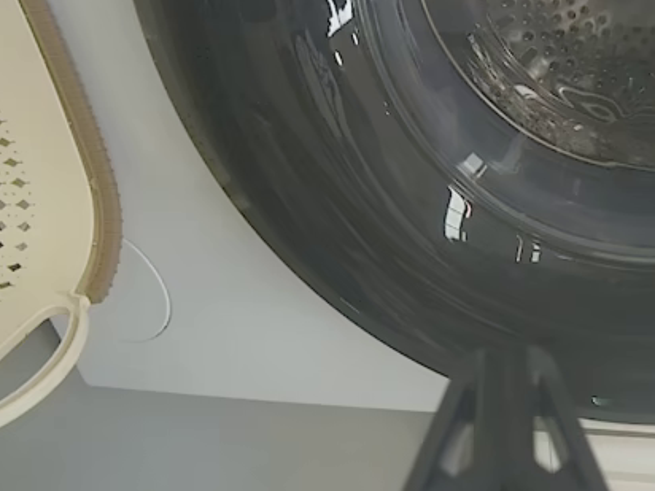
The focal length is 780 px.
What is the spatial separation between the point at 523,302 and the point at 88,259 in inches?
9.31

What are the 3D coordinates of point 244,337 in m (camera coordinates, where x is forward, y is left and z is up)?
(0.520, 0.050, -0.060)

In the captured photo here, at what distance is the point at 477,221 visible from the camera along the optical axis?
15.91 inches

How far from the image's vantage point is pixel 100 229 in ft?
1.510

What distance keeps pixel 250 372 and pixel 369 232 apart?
0.181m

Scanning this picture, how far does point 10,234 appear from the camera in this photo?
1.515ft

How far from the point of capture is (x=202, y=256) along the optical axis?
1.600ft

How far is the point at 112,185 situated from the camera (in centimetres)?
45.8

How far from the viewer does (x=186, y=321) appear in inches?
20.64

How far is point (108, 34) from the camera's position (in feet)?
1.357

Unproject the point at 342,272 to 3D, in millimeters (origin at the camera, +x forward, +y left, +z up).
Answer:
(407, -9, -15)

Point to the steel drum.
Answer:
(573, 53)

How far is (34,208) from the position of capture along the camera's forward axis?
461 mm
